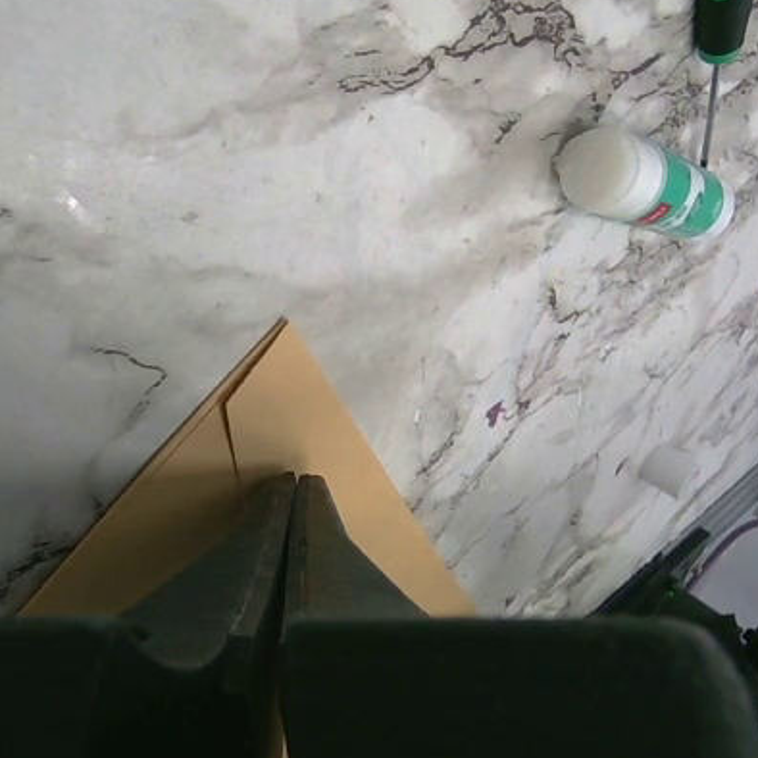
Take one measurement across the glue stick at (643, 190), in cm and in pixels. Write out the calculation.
Actual size ≈ 1.7 cm
Edge pixels: (631, 222), (661, 147)
Size in pixels = √((661 − 631)² + (222 − 147)²) = 81 px
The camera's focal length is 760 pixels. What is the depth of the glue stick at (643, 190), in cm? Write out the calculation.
Distance = focal length × actual size ÷ size in pixels = 760 × 1.7 ÷ 81 = 16.0 cm
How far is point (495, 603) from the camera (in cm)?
30.3
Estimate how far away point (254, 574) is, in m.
0.093
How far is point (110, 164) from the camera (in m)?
0.092
